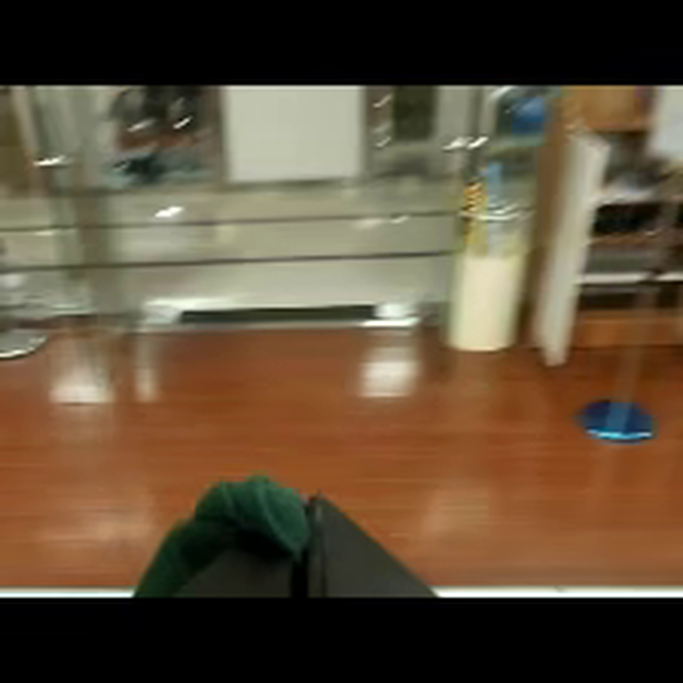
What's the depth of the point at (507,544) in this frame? It's roughly 94 centimeters from the lens.
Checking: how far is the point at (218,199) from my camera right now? The point at (218,199) sits about 143 centimeters away.
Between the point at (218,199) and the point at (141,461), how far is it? Approximately 60 centimeters.
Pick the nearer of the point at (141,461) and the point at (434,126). The point at (141,461) is in front.
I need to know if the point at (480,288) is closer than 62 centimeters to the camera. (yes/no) No.
